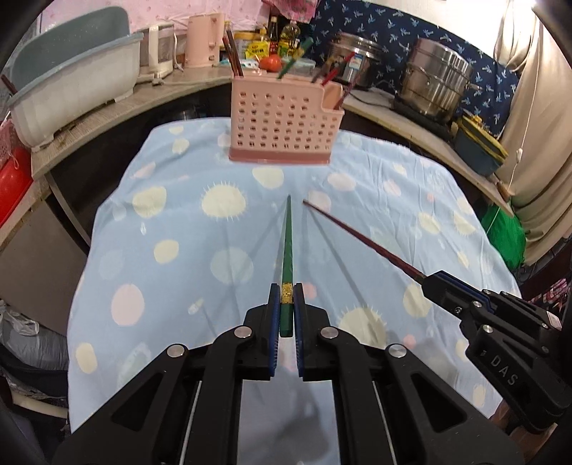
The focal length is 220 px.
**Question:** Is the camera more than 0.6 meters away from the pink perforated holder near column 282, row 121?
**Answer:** No.

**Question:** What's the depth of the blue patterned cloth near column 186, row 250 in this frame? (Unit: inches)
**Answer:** Approximately 9.3 inches.

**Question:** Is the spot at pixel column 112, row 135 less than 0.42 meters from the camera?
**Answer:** No.

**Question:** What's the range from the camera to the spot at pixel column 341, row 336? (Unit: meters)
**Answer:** Approximately 0.069 meters.

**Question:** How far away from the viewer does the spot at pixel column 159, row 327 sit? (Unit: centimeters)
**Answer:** Approximately 17.5 centimeters.

